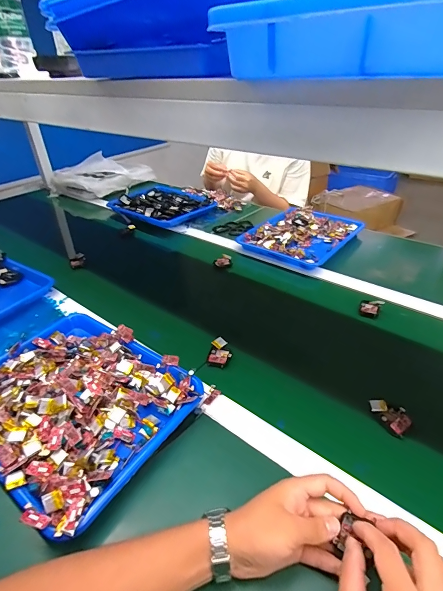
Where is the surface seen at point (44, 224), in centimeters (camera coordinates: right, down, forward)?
(-71.4, -28.8, 137.1)

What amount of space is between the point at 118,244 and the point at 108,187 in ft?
1.25

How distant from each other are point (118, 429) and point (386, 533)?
1.070 ft

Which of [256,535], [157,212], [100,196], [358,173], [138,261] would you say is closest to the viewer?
[256,535]

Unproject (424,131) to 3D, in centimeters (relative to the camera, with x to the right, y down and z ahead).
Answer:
(13.2, -10.7, 21.8)

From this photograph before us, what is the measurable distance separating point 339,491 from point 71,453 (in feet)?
1.03

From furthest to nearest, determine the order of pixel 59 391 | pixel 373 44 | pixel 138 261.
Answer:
1. pixel 138 261
2. pixel 59 391
3. pixel 373 44

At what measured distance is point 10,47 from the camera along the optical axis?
0.58m

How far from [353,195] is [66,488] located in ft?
7.70

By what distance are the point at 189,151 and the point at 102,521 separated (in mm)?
2026

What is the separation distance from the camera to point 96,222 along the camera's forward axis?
121.5 centimetres

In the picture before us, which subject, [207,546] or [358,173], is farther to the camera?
[358,173]

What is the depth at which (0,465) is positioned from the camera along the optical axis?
0.41 meters

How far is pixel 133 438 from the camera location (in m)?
0.46

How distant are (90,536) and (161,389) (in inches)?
7.50

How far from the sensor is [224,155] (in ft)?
4.19

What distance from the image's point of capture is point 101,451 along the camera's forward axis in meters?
0.44

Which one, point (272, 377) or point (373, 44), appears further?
point (272, 377)

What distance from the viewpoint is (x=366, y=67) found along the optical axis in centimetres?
21.1

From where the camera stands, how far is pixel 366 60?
20.9cm

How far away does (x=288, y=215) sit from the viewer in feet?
3.30

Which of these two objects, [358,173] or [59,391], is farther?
[358,173]

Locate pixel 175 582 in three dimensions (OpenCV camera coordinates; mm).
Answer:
(-41, 256, 311)
